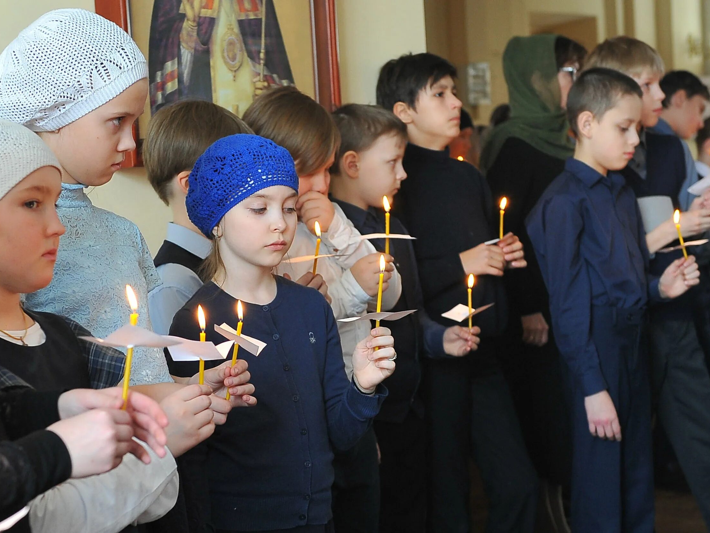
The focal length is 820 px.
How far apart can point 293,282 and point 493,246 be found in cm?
105

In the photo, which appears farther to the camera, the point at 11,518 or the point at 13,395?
the point at 13,395

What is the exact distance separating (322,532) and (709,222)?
2.08 metres

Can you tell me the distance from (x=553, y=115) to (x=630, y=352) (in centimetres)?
159

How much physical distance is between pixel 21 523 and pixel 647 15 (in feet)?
25.4

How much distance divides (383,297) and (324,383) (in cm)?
63

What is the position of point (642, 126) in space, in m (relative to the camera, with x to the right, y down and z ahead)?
(1.25, -0.61, 3.57)

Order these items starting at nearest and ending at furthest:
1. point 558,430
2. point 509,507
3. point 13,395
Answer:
point 13,395 < point 509,507 < point 558,430

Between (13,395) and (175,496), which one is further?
(175,496)

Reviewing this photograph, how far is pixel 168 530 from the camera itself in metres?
1.66

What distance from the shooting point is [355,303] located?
8.03 feet

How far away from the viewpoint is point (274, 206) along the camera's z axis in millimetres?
1949

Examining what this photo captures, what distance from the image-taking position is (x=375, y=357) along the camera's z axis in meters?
1.80

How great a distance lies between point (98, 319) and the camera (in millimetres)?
1700

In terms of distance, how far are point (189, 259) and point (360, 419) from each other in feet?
2.14

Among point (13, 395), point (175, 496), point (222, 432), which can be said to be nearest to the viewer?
point (13, 395)

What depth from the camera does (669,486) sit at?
167 inches

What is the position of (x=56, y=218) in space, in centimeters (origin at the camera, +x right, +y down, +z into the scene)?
(-51, -8, 140)

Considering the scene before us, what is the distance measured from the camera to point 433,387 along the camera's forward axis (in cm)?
300

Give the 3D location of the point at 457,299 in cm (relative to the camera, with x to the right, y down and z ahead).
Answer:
(38, 12, 303)

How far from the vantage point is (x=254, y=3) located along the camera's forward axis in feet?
9.46

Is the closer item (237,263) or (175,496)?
(175,496)

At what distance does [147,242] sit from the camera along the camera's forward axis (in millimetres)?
2630
